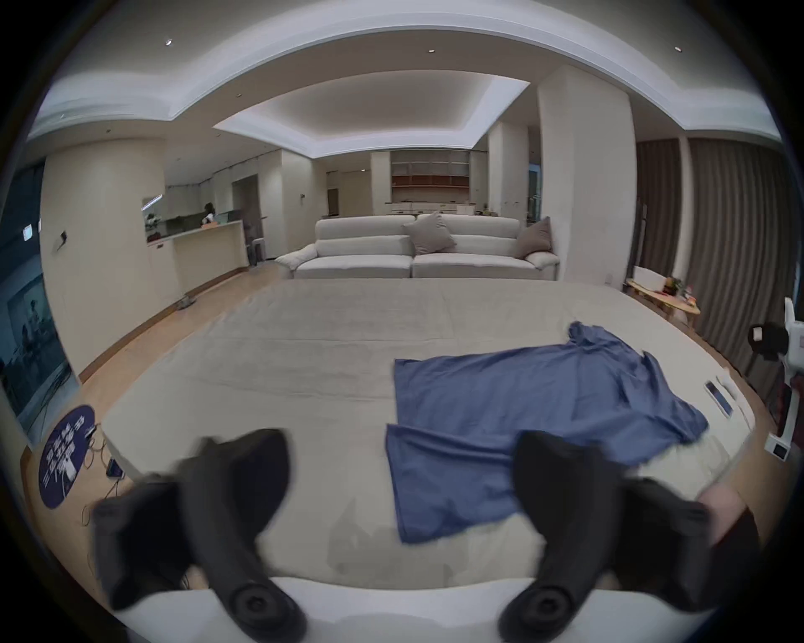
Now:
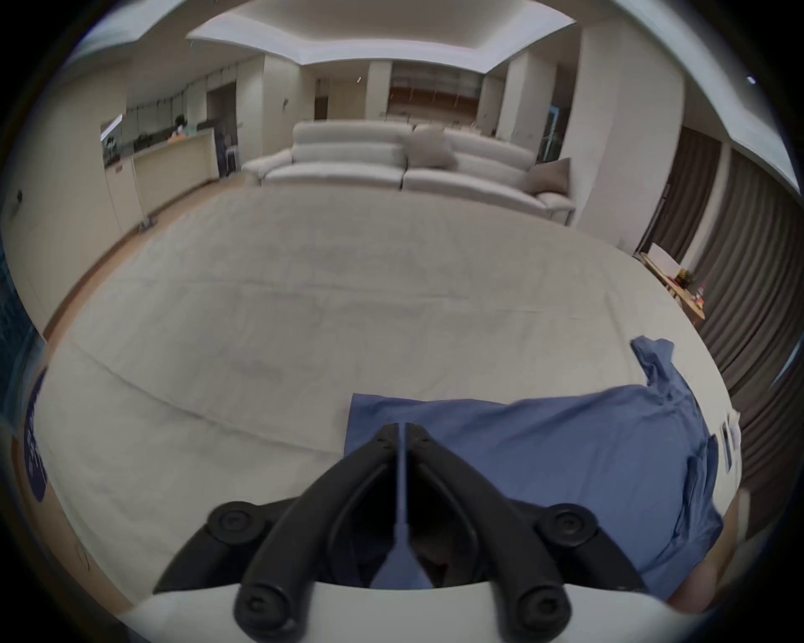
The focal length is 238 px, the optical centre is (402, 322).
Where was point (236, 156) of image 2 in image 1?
[262, 247]
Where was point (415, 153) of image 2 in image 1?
[419, 241]
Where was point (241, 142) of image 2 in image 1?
[266, 234]
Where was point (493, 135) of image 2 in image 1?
[485, 208]
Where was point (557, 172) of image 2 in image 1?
[540, 232]
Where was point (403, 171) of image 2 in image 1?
[411, 258]
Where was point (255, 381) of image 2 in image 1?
[341, 379]
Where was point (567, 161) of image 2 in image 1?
[546, 220]
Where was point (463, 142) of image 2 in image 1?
[458, 224]
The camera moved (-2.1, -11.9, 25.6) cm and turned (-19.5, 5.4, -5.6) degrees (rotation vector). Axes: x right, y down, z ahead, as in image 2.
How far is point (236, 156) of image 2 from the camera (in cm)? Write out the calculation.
In image 1: (262, 247)
Lens distortion: too large to triangulate
Estimated depth ~ 311.9 cm
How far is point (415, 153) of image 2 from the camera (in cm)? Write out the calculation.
In image 1: (419, 241)
Lens distortion: too large to triangulate
Estimated depth ~ 165.8 cm
